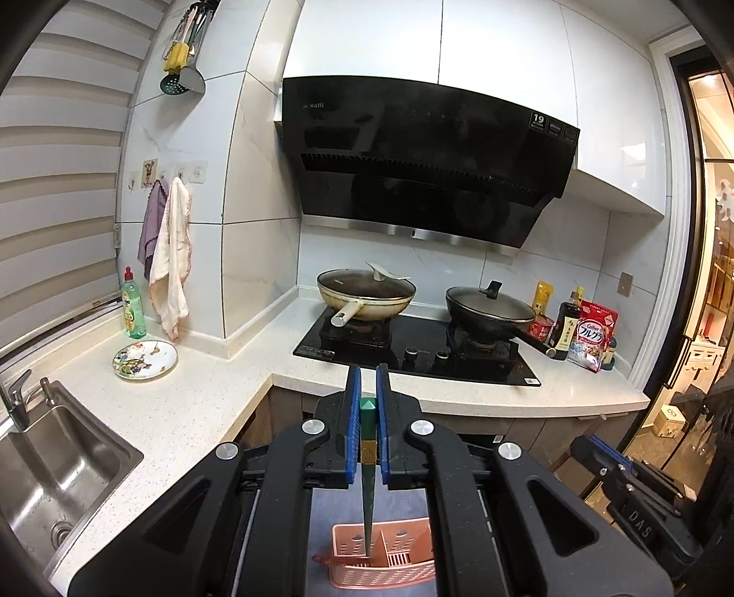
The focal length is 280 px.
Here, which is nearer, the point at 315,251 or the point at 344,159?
the point at 344,159

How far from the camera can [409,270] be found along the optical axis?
1178mm

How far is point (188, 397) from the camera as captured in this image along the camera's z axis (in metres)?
0.52

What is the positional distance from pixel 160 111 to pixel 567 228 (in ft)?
5.33

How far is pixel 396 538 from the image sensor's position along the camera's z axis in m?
0.28

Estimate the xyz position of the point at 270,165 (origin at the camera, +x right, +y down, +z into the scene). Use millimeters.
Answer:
(-302, -413, 773)

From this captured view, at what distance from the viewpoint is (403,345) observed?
0.91 meters

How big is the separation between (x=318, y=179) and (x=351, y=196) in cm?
14.0

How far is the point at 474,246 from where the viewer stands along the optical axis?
3.489ft

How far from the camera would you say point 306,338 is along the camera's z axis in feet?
2.86

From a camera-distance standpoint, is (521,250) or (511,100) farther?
(521,250)

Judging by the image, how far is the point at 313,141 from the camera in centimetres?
74.8

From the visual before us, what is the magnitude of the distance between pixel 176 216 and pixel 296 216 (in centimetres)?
56.9

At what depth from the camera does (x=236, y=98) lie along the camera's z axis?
1.647ft

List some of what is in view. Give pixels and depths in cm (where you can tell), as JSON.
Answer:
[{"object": "green soap bottle", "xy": [133, 308], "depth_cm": 65.0}, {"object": "dark green chopstick", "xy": [368, 482]}, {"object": "black glass hob", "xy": [413, 354]}, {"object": "pink perforated plastic basket", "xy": [386, 567]}, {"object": "painted round plate", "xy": [145, 361], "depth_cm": 57.3}, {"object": "steel sink", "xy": [55, 464]}]

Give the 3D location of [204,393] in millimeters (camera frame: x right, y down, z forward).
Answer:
(-376, 220, 544)

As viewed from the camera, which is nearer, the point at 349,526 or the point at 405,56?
the point at 349,526

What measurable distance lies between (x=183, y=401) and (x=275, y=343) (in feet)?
1.19
